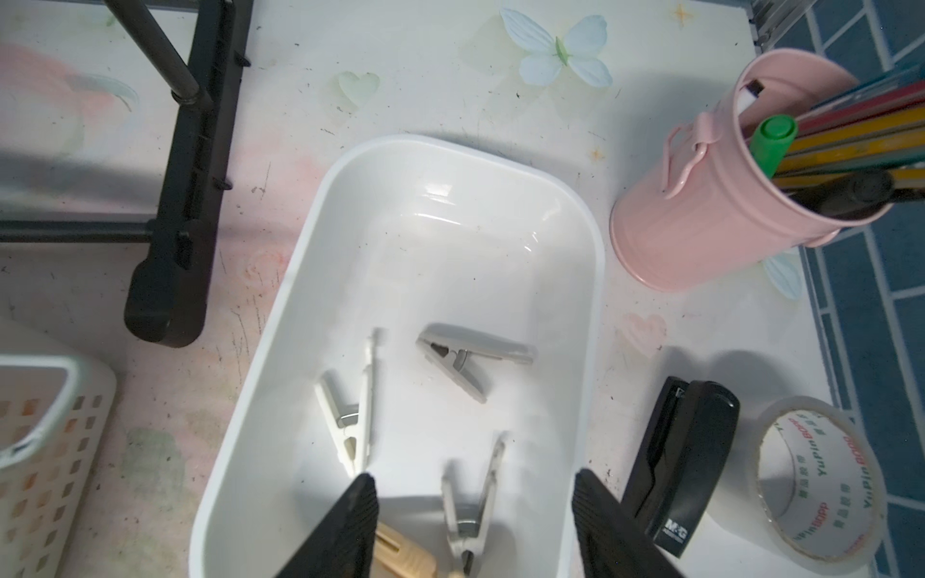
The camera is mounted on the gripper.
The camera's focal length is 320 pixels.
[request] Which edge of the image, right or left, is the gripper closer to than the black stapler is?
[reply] left
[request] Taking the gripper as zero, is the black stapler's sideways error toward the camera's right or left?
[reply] right
